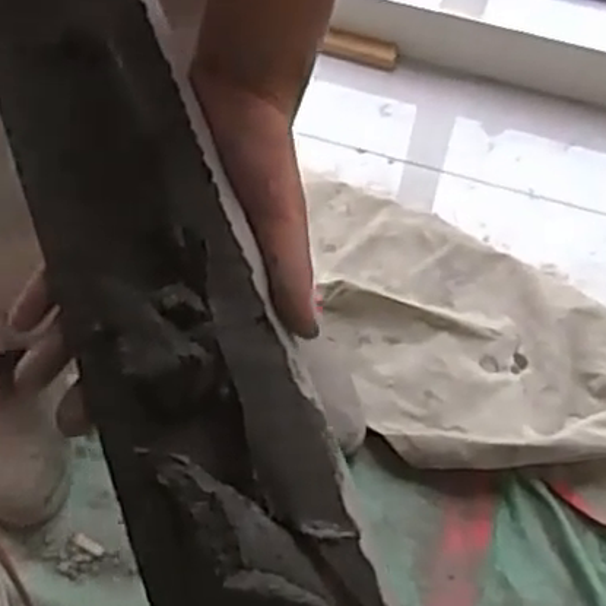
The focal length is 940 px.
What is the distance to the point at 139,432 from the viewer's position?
0.42 m

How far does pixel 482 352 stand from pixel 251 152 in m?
0.62

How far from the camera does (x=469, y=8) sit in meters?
1.43

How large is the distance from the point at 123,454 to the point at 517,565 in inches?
23.29

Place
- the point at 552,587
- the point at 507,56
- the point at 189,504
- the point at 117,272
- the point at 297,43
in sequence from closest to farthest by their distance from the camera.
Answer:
the point at 189,504 < the point at 117,272 < the point at 297,43 < the point at 552,587 < the point at 507,56

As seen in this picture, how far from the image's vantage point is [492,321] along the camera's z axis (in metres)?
1.07

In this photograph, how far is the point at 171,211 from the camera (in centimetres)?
45.8

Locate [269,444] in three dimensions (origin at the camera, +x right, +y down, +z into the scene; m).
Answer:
(-0.015, 0.062, 0.416)

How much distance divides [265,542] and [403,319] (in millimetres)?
677

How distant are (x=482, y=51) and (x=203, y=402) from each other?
1006mm

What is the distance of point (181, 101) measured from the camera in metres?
0.48

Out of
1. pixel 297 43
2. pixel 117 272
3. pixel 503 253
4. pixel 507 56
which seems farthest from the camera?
pixel 507 56

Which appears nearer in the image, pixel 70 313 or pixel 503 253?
pixel 70 313

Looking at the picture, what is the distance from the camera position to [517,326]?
106.5cm

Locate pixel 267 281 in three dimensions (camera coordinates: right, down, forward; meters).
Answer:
(-0.017, -0.010, 0.450)

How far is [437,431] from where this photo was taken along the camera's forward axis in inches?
37.92

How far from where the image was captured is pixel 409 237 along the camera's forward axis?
110.9cm

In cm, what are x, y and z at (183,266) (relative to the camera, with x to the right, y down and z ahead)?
(-5.7, -1.7, 44.5)

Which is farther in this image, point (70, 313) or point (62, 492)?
point (62, 492)

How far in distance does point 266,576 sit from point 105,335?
135mm

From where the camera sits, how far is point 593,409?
1045 millimetres

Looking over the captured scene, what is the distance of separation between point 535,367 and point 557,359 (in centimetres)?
2.5
